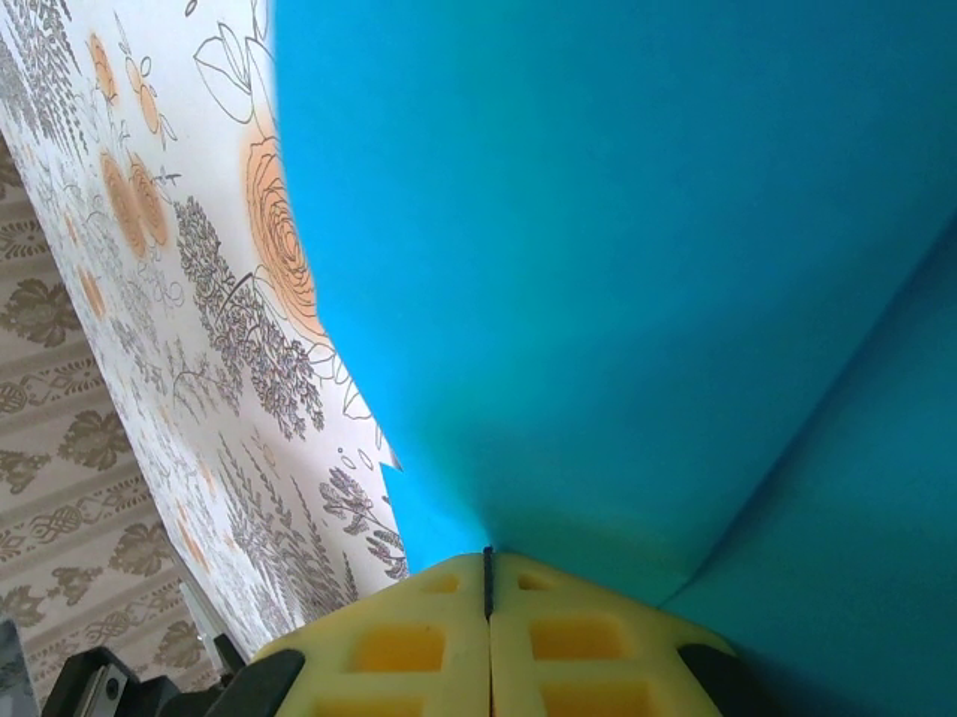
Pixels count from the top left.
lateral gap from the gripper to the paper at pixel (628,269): right by 1.3 cm
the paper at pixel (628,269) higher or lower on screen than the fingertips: higher
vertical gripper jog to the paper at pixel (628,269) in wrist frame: up by 5.5 cm
